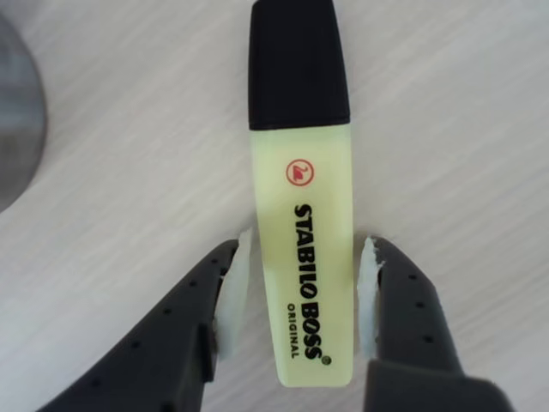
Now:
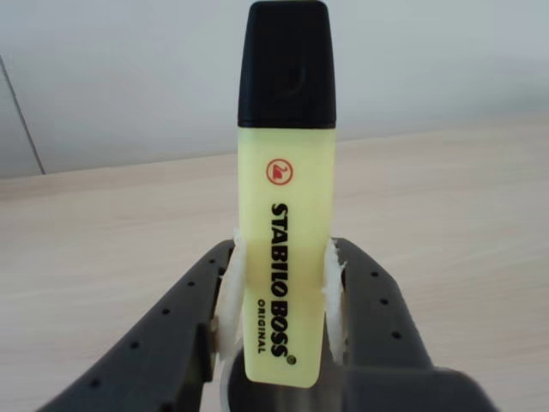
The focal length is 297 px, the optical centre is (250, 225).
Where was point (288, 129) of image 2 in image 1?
moved
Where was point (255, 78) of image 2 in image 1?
on the gripper
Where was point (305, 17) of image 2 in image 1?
on the gripper
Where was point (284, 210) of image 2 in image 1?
moved
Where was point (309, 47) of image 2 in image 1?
on the gripper
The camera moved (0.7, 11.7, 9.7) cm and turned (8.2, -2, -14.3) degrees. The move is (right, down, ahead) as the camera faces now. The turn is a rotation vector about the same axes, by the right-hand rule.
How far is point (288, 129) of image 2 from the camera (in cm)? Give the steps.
Same point in image 1: it moved, so can't triangulate
Depth: about 10.5 cm
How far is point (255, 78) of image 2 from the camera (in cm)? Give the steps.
Same point in image 1: it moves with the camera, so can't triangulate
Depth: about 10.4 cm
